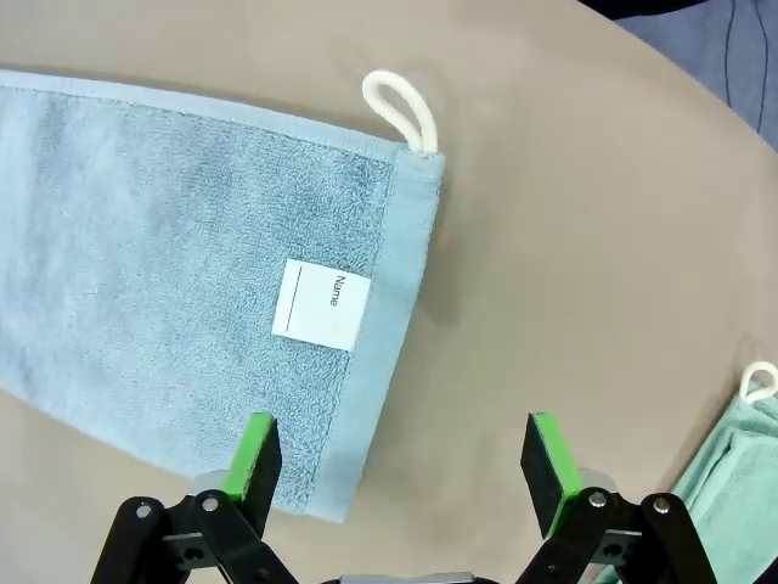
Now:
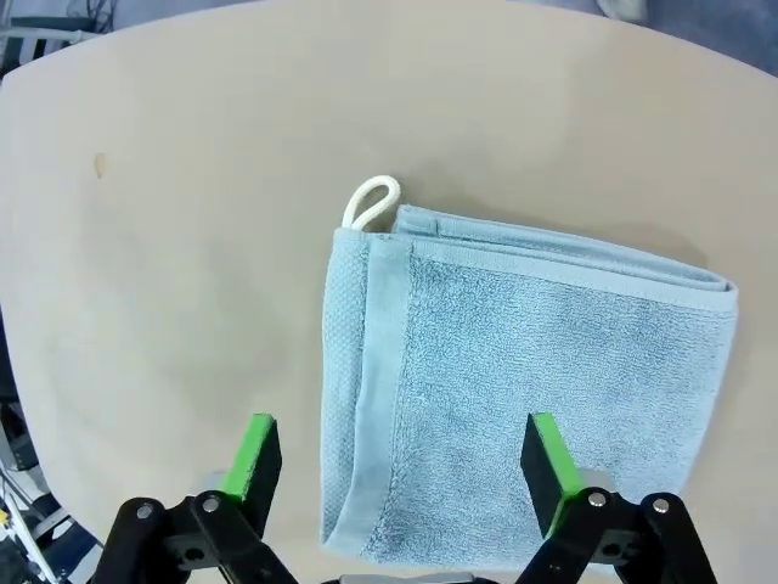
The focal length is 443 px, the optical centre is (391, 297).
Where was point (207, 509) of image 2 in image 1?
on the gripper
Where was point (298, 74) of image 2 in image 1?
out of view
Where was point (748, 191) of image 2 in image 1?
[253, 20]
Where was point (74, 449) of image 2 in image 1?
out of view
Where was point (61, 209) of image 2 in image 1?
out of view
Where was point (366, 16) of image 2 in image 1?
out of view
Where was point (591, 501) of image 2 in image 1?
on the gripper
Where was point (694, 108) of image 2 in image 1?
out of view
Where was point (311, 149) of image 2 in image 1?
out of view
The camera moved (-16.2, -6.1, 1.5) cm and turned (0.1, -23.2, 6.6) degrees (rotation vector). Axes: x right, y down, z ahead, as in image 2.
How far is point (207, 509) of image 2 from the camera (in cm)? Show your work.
In image 1: it moves with the camera, so can't triangulate
Depth by eye ≈ 8.6 cm
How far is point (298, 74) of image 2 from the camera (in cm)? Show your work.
In image 1: out of view, so can't triangulate
Depth by eye ≈ 20.0 cm
